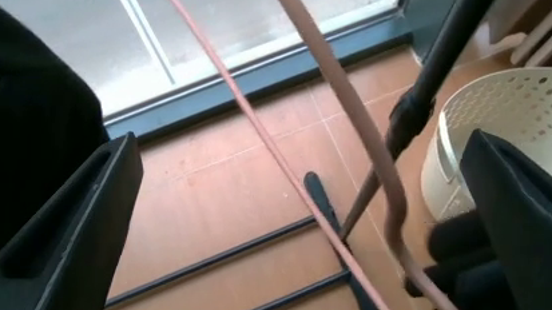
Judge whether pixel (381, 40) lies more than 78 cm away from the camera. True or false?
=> True
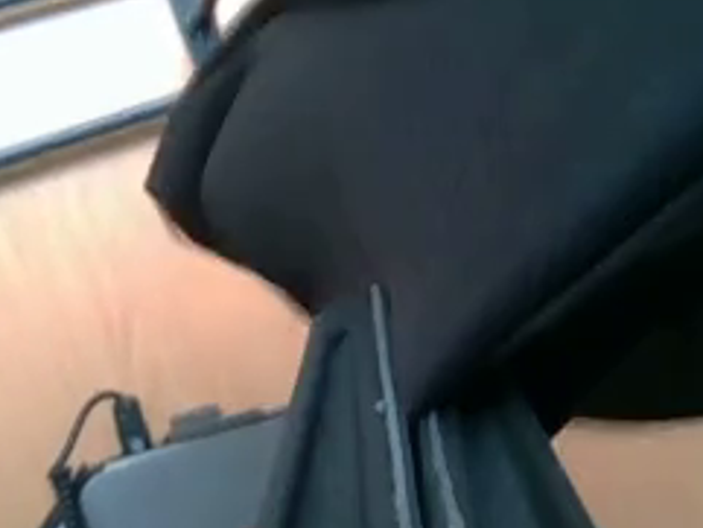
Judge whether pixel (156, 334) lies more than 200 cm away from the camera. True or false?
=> False
